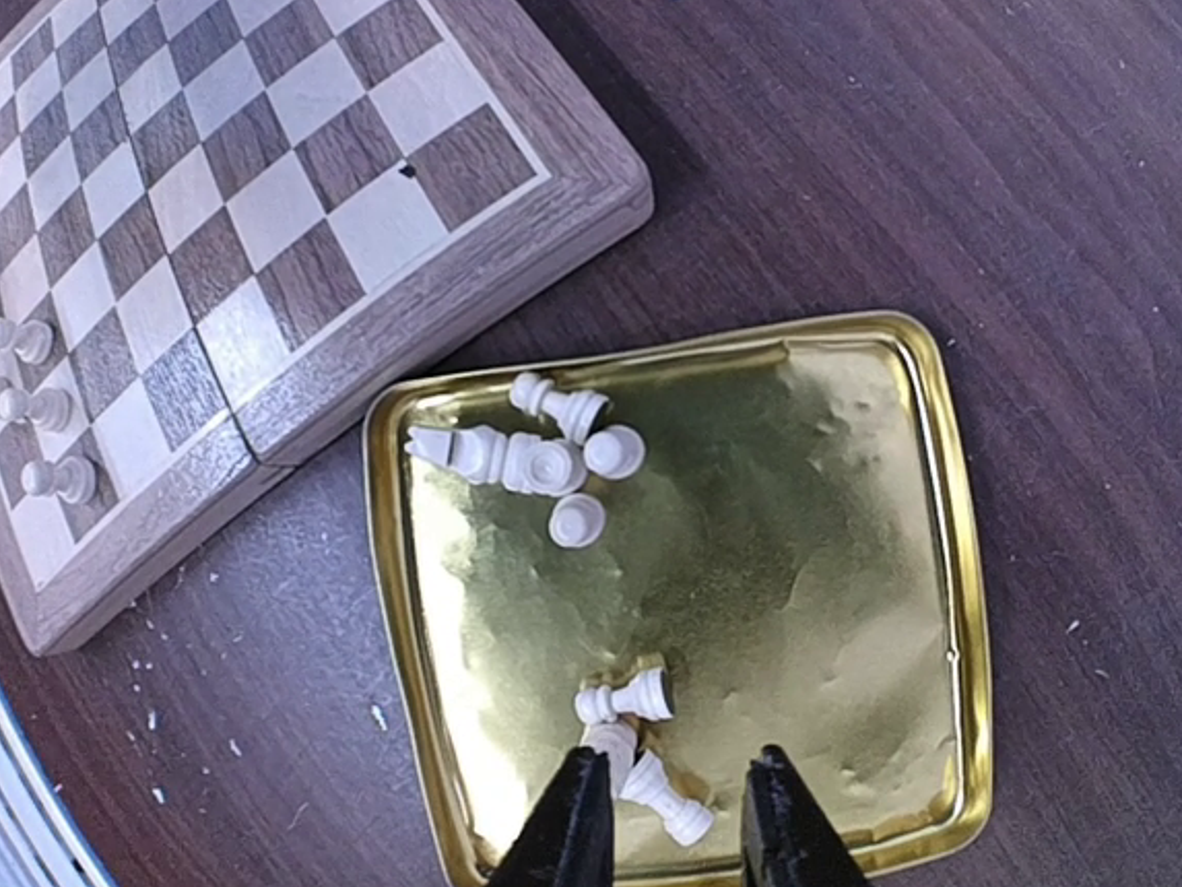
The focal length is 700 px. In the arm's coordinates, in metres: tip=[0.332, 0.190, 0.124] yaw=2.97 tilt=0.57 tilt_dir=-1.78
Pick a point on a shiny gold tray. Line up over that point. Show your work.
Shiny gold tray: at (786, 551)
Where the gripper would land: (670, 642)
Error right in the image ≈ 0.035 m
Error up in the image ≈ 0.027 m
Image right, in the arm's axes = (cos(yaw), sin(yaw)) = (cos(2.97), sin(2.97)) = (-0.985, 0.171)
Image up, in the arm's axes = (-sin(yaw), cos(yaw)) = (-0.171, -0.985)
Move = error right * image right + error up * image up = 0.035 * (-0.985, 0.171) + 0.027 * (-0.171, -0.985) = (-0.039, -0.021) m
New position = tip + move = (0.332, 0.190) + (-0.039, -0.021) = (0.293, 0.169) m
Distance to move = sqrt((-0.039)^2 + (-0.021)^2) = 0.044 m
Lined up to begin with (within 0.02 m)? 0.044 >= 0.02, so no
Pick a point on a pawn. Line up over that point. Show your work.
Pawn: at (644, 696)
Where the gripper would land: (670, 642)
Error right in the image ≈ -0.008 m
Error up in the image ≈ -0.014 m
Image right, in the arm's axes = (cos(yaw), sin(yaw)) = (cos(2.97), sin(2.97)) = (-0.985, 0.171)
Image up, in the arm's axes = (-sin(yaw), cos(yaw)) = (-0.171, -0.985)
Move = error right * image right + error up * image up = -0.008 * (-0.985, 0.171) + (-0.014) * (-0.171, -0.985) = (0.010, 0.012) m
New position = tip + move = (0.332, 0.190) + (0.010, 0.012) = (0.342, 0.202) m
Distance to move = sqrt(0.010^2 + 0.012^2) = 0.016 m
Lined up to begin with (within 0.02 m)? 0.016 < 0.02, so yes
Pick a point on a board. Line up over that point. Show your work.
Board: at (296, 153)
Where the gripper would land: (670, 642)
Error right in the image ≈ -0.117 m
Error up in the image ≈ 0.150 m
Image right, in the arm's axes = (cos(yaw), sin(yaw)) = (cos(2.97), sin(2.97)) = (-0.985, 0.171)
Image up, in the arm's axes = (-sin(yaw), cos(yaw)) = (-0.171, -0.985)
Move = error right * image right + error up * image up = -0.117 * (-0.985, 0.171) + 0.150 * (-0.171, -0.985) = (0.090, -0.168) m
New position = tip + move = (0.332, 0.190) + (0.090, -0.168) = (0.422, 0.022) m
Distance to move = sqrt(0.090^2 + (-0.168)^2) = 0.191 m
Lined up to begin with (within 0.02 m)? 0.191 >= 0.02, so no
